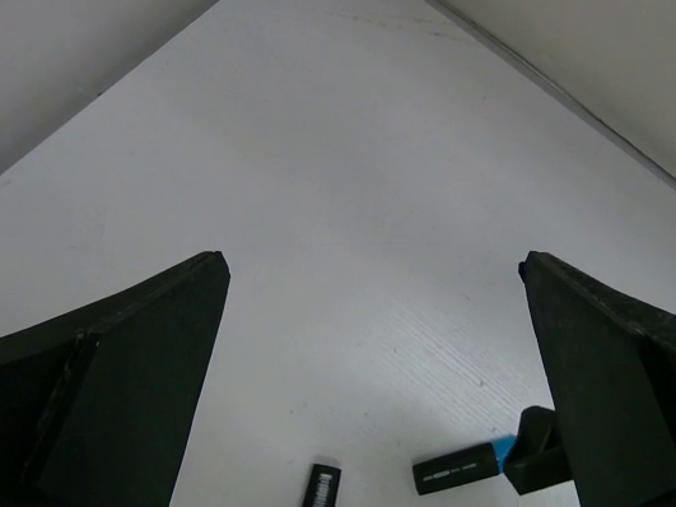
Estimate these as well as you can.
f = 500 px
fingertips—the blue-capped marker distance?
~34.9 centimetres
